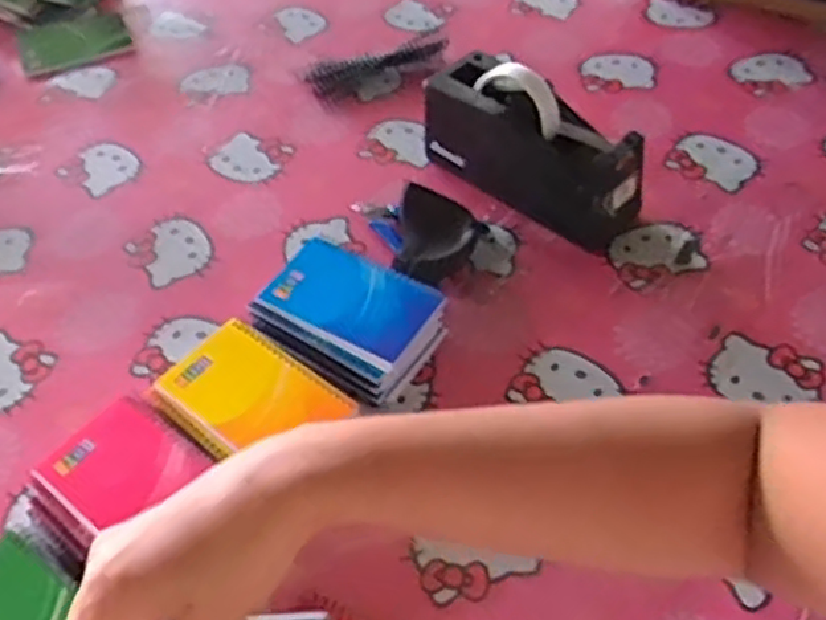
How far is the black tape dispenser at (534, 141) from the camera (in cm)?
77.7
